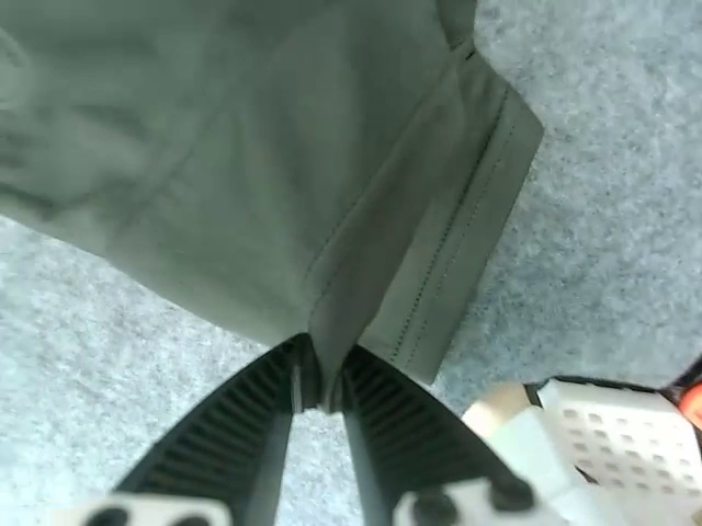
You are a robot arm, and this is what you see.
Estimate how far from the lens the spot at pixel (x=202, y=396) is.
I'd say 9.1 inches.
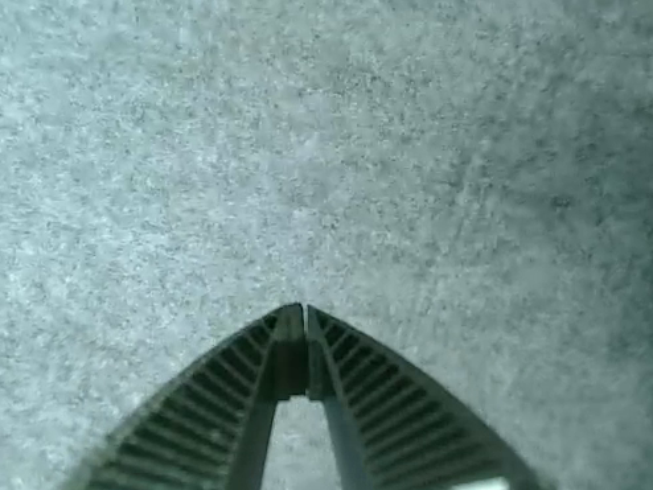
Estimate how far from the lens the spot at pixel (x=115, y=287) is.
I'd say 11.1 inches.
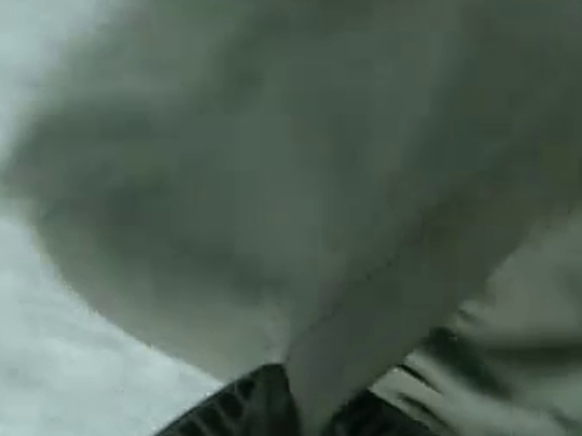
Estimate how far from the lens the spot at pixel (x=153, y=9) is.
I'd say 9.5 inches.
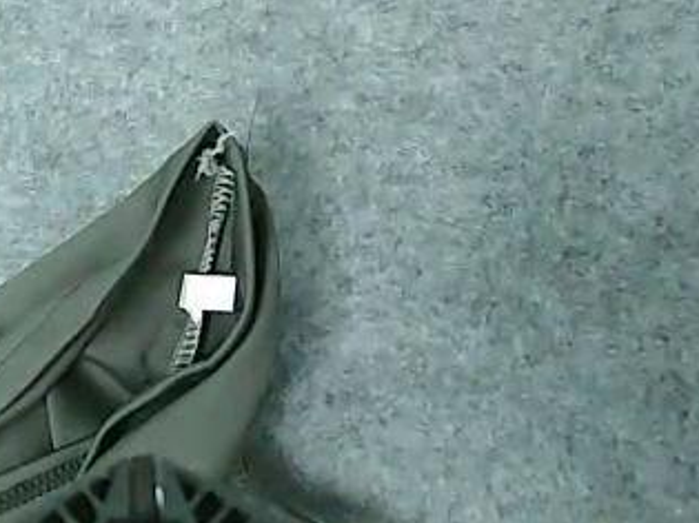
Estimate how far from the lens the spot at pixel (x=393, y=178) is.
I'd say 13.4 inches.
